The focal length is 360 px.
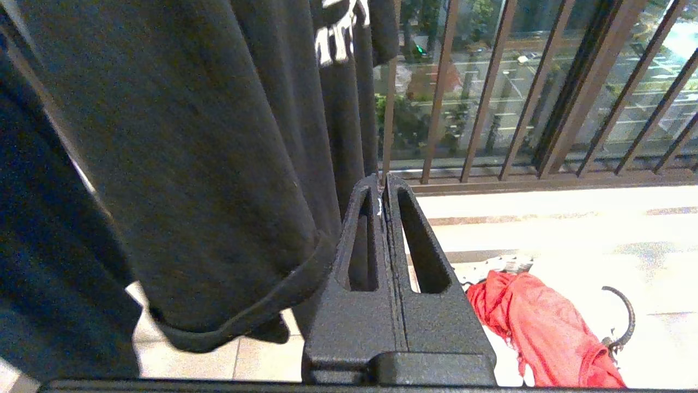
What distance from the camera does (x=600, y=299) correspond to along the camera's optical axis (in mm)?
842

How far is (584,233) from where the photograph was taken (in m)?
1.305

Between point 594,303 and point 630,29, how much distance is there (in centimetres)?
66.8

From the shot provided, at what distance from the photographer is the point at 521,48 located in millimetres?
920

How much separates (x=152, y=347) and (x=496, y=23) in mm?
1411

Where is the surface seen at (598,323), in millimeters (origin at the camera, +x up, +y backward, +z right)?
(-287, -817, 569)

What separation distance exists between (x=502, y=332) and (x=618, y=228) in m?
0.817

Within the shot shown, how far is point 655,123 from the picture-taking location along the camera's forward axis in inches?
40.95

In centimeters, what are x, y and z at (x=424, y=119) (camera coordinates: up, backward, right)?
(23.9, -106.2, 21.5)

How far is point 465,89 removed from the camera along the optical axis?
0.996m

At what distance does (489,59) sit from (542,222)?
0.629 metres

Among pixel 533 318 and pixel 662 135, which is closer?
pixel 533 318

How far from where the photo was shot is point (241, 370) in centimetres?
110.7

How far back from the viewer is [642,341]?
3.831 feet

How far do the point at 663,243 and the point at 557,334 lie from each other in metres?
0.930

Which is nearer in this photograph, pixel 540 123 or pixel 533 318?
pixel 533 318

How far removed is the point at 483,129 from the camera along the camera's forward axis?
1097mm

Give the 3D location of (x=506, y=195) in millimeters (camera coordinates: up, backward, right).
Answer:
(15, -1195, 520)

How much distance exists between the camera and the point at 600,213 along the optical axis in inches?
47.92

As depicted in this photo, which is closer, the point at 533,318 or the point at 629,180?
the point at 533,318

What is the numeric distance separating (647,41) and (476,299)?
77.9 centimetres
